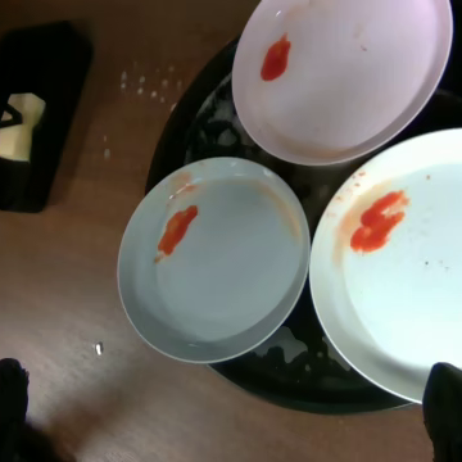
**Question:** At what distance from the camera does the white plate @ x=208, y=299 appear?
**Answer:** 383 mm

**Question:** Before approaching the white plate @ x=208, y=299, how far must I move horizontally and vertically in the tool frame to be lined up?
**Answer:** left: 15 mm, down: 146 mm

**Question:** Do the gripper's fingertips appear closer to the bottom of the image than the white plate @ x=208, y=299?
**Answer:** yes

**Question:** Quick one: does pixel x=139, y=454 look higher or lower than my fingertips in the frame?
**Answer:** lower

